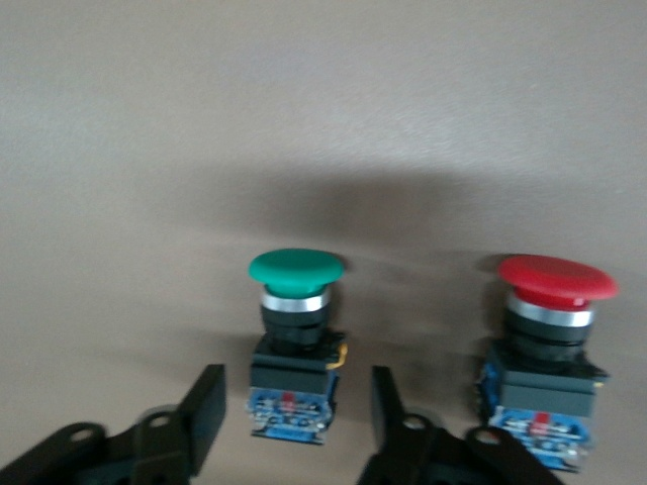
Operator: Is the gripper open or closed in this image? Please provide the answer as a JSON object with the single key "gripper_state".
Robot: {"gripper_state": "open"}
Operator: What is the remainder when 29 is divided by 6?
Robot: Five
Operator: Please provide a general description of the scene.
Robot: Two mushroom-head push buttons, one green and one red, rest on a plain, pale surface. Each has a silver collar and a dark body with a blue section at its base. The black fingers of a gripper extend into view from the bottom edge, and soft shadows fall across the surface.
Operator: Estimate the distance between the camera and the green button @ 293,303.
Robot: 6 in
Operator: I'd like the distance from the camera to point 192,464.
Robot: 5 in
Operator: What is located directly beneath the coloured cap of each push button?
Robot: A silver collar
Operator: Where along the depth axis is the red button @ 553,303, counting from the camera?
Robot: 5 in
